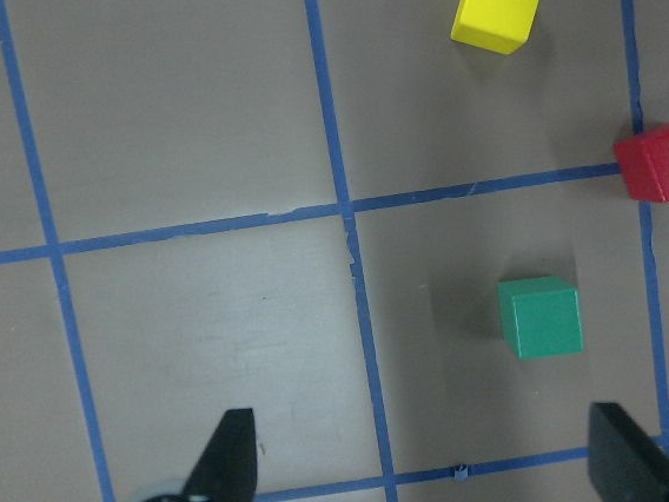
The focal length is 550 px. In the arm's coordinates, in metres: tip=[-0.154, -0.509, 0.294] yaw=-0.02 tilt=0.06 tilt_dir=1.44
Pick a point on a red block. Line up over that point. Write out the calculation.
Red block: at (667, 163)
Going straight down, the gripper lands at: (391, 272)
Offset right in the image ≈ 0.197 m
Offset up in the image ≈ 0.082 m
Image right, in the arm's axes = (cos(yaw), sin(yaw)) = (cos(-0.02), sin(-0.02)) = (1.000, -0.020)
Image up, in the arm's axes = (-sin(yaw), cos(yaw)) = (0.020, 1.000)
Move = offset right × image right + offset up × image up = 0.197 × (1.000, -0.020) + 0.082 × (0.020, 1.000) = (0.199, 0.078) m
Goal = tip + move = (-0.154, -0.509) + (0.199, 0.078) = (0.045, -0.431) m
Length of the move = √(0.199² + 0.078²) = 0.214 m
Lined up before moving (within 0.02 m)? 0.214 ≥ 0.02, so no
